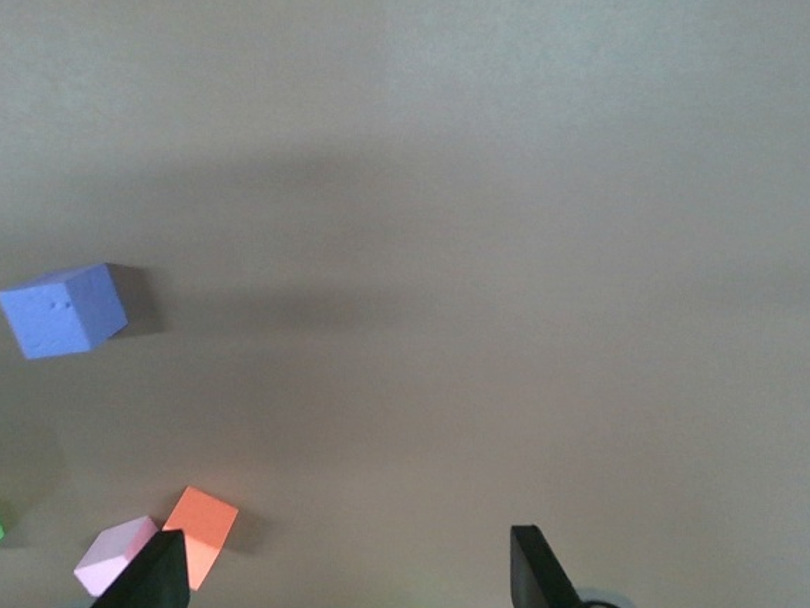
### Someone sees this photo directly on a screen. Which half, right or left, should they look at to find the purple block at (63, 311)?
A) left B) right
A

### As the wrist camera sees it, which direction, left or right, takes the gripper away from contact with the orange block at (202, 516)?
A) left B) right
B

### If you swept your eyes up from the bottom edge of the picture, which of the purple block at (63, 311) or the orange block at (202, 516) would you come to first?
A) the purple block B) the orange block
B

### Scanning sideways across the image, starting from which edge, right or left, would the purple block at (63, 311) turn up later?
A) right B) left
A

